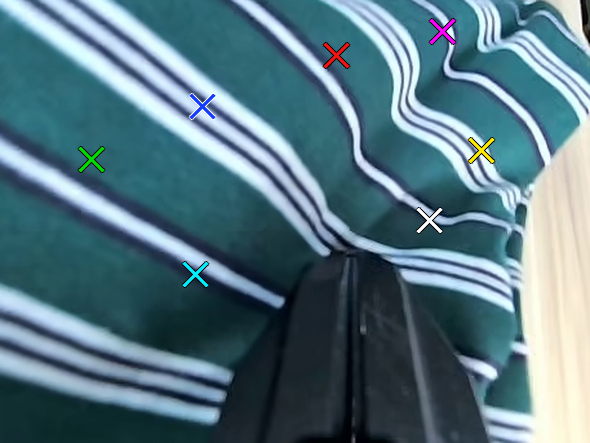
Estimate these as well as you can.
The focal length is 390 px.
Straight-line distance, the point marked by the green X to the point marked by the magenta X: 10 centimeters.
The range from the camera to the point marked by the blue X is 8 centimeters.
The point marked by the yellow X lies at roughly 11 centimeters from the camera.
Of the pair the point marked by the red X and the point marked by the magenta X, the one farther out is the point marked by the magenta X.
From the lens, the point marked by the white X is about 10 centimeters away.
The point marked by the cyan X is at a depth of 8 centimeters.
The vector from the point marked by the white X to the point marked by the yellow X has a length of 3 centimeters.
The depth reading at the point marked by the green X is 8 centimeters.
